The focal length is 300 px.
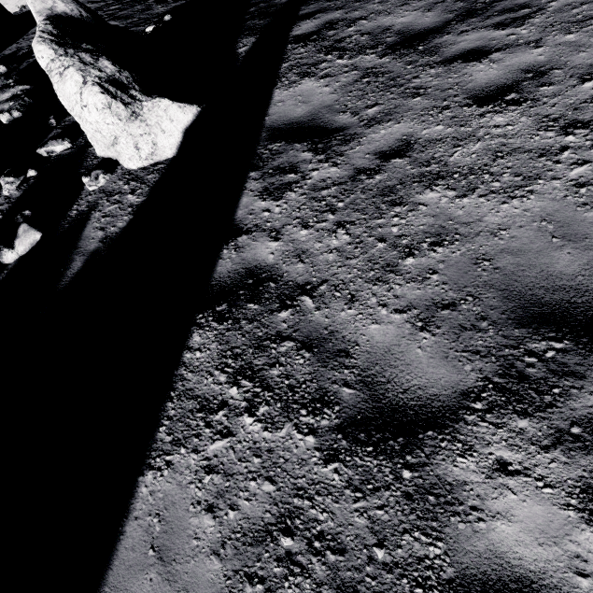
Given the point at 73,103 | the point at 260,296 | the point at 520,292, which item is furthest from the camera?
the point at 73,103

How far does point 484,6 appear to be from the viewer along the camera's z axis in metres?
4.69

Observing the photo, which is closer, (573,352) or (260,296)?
(573,352)

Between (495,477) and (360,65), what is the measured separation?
19.0 ft

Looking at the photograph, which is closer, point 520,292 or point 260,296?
point 520,292

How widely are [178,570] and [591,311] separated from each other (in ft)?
12.0

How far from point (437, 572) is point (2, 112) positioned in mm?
12236

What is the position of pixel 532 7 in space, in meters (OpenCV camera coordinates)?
(3.40, -4.17, 4.28)

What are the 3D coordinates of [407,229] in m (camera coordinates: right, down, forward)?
(1.16, -0.71, 3.11)

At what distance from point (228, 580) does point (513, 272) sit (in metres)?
3.27

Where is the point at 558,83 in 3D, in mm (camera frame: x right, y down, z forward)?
(3003, -2441, 3408)

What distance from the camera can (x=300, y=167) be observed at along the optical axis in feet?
13.4

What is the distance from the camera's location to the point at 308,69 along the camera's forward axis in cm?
529

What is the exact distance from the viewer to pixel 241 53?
633 cm

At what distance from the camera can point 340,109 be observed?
14.6 feet

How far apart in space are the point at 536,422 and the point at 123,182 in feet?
20.1

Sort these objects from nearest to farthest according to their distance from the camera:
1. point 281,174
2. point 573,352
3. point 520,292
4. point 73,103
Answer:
point 573,352 → point 520,292 → point 281,174 → point 73,103

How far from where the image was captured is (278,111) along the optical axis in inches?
194

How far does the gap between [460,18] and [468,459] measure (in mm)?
6302

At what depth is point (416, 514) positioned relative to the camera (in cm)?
205

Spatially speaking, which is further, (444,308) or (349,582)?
(444,308)

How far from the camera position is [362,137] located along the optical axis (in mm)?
3977

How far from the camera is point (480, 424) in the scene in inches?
84.9
